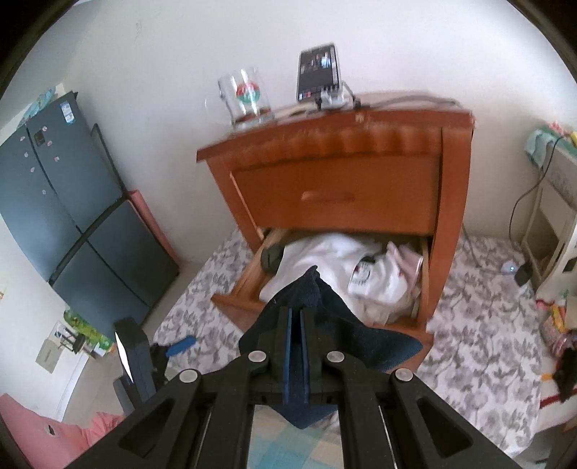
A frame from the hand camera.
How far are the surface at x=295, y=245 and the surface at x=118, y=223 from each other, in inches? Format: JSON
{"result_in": 55.9}

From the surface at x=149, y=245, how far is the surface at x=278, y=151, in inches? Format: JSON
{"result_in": 61.3}

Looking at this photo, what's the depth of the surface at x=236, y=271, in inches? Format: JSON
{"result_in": 34.3}

